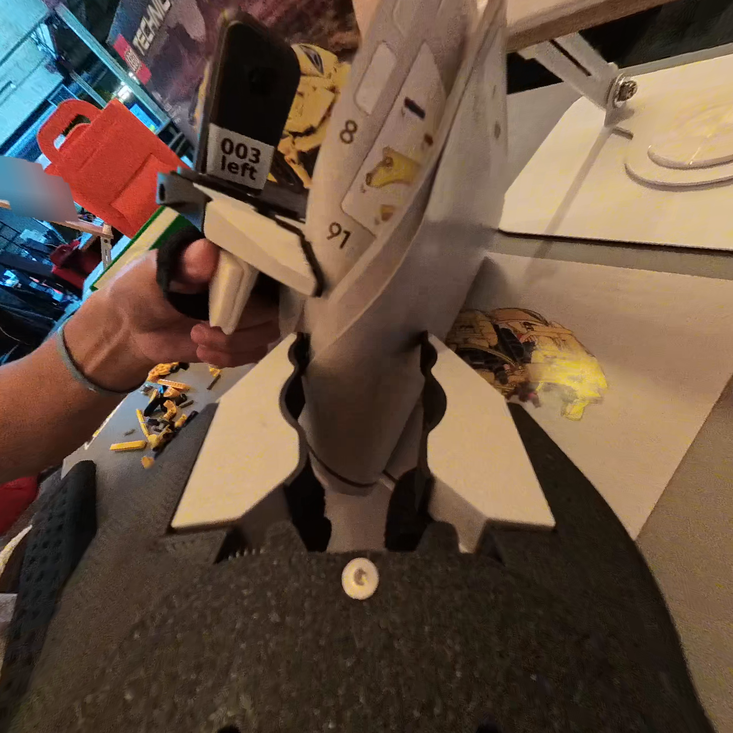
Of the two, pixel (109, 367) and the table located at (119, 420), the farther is the table located at (119, 420).
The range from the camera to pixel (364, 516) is 7.7 inches.
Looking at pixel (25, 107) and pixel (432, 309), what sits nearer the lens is pixel (432, 309).
